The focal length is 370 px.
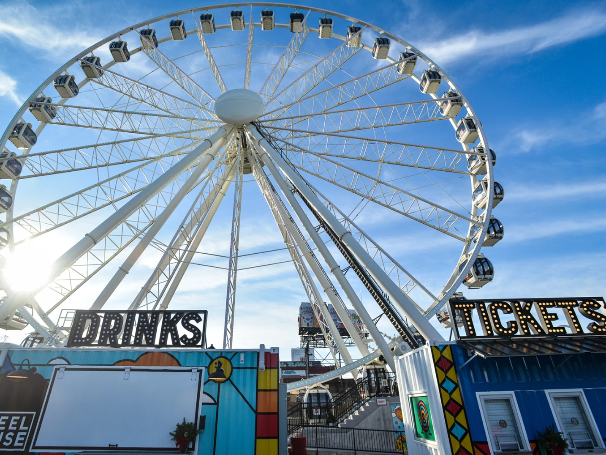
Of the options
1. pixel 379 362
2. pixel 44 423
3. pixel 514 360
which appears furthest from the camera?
pixel 379 362

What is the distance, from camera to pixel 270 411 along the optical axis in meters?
10.5

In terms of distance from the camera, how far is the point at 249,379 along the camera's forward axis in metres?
10.8

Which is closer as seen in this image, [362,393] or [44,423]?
[44,423]

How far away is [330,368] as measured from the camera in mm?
60035

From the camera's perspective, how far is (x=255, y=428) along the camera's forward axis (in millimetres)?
10232

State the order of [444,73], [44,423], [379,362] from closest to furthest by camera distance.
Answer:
1. [44,423]
2. [379,362]
3. [444,73]

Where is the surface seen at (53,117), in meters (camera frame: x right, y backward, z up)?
(-12.95, -18.77, 5.71)

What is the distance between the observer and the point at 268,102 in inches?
829

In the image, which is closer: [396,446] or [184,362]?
[184,362]

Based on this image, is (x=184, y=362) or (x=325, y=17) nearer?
(x=184, y=362)

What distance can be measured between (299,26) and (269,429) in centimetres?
2075

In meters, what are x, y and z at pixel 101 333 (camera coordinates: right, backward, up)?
(-6.48, -11.64, -3.41)

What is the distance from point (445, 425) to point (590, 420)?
3.68m

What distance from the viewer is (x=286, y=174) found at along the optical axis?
1695 centimetres

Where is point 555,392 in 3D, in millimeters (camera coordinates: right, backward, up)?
(6447, -9706, -4209)

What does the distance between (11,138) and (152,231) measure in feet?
30.4

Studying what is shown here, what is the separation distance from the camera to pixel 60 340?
15.0 m

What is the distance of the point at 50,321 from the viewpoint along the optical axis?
57.2ft

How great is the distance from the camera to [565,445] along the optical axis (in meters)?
8.94

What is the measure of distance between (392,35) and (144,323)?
19.7 meters

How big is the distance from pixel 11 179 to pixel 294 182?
13.9 m

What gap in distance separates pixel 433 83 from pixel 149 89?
1506 cm
